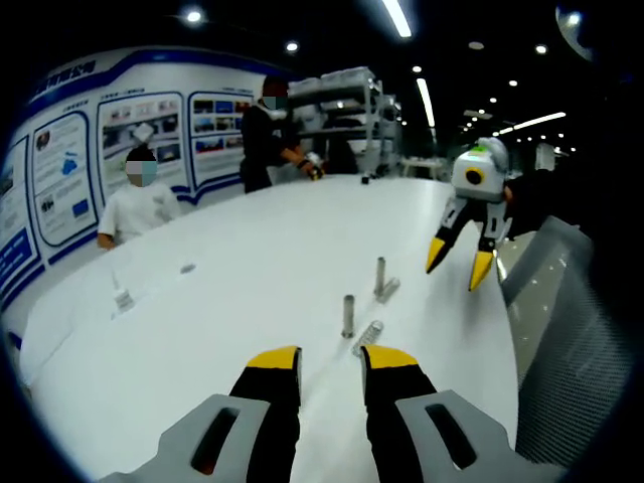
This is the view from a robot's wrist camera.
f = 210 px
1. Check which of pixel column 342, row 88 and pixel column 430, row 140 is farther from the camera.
Pixel column 430, row 140
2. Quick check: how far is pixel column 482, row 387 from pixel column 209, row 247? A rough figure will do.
Approximately 0.6 m
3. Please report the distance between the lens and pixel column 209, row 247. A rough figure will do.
Approximately 0.5 m
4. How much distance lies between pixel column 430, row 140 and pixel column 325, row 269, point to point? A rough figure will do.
Approximately 5.6 m
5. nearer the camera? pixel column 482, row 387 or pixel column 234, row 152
Pixel column 482, row 387
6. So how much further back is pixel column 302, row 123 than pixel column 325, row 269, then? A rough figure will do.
Approximately 2.0 m
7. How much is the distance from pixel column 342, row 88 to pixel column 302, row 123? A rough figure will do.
Approximately 0.7 m
